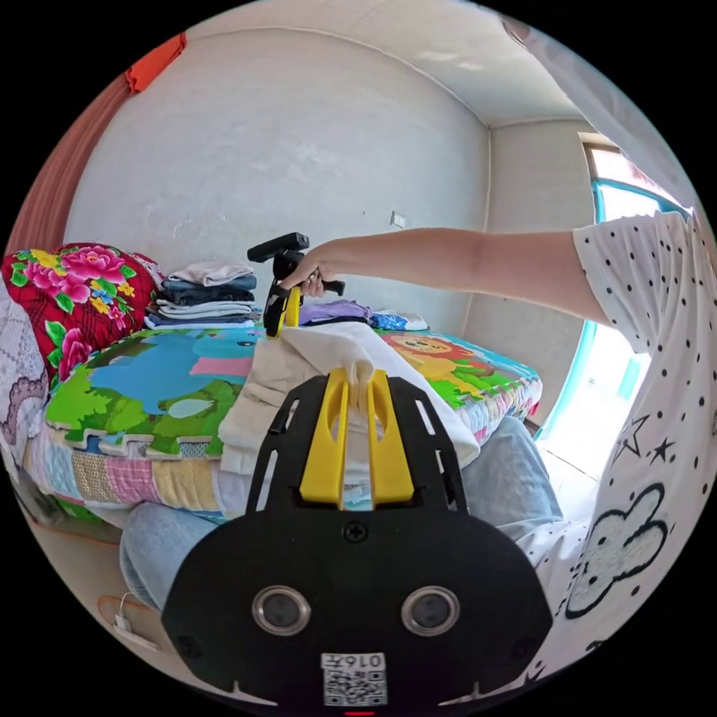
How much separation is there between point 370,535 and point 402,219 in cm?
191.7

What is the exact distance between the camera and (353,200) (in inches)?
48.98

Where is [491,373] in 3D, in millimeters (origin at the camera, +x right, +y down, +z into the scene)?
(498, 29, 716)

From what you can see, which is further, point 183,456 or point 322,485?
point 183,456

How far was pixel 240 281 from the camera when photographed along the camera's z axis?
792 millimetres

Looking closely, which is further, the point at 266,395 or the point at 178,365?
the point at 178,365

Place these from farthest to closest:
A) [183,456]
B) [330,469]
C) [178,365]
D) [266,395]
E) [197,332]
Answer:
[197,332], [178,365], [266,395], [183,456], [330,469]

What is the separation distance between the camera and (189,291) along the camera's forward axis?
0.640 meters

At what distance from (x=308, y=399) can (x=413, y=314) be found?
157.4 cm

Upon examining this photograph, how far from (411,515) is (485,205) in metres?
2.971

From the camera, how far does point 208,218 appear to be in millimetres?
878

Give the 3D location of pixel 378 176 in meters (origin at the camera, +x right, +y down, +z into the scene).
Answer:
(0.127, -1.449, 1.219)

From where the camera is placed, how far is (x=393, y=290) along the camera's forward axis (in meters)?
1.716

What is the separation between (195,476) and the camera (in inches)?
8.73

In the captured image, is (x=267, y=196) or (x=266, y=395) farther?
(x=267, y=196)

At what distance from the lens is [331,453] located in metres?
0.074

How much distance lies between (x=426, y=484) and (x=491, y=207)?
2.941m

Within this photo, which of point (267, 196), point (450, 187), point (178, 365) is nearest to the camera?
point (178, 365)

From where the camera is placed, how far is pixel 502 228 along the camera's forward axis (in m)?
1.717

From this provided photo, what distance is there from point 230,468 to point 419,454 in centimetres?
27.9

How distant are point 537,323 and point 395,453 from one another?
2312 millimetres

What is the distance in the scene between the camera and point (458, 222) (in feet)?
5.642

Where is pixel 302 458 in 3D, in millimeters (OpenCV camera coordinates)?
(-22, 34, 71)
